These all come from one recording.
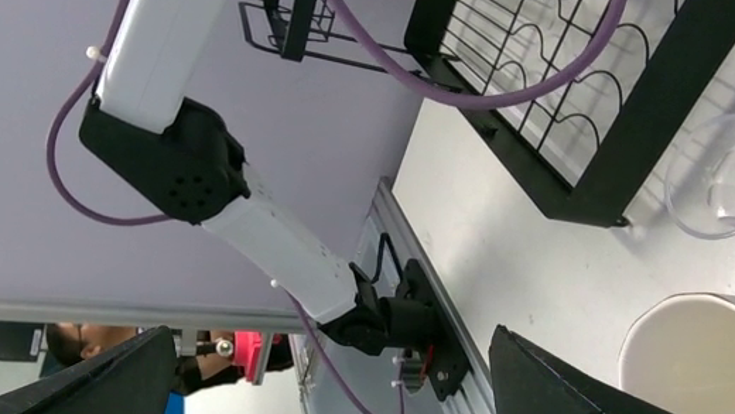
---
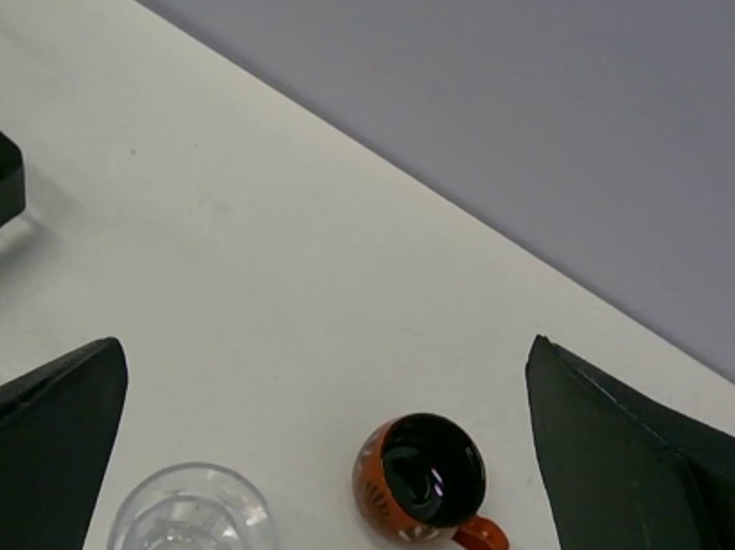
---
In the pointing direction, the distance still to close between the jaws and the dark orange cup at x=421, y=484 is 11.4 cm.
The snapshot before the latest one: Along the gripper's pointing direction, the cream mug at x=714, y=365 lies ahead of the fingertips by 5.7 cm.
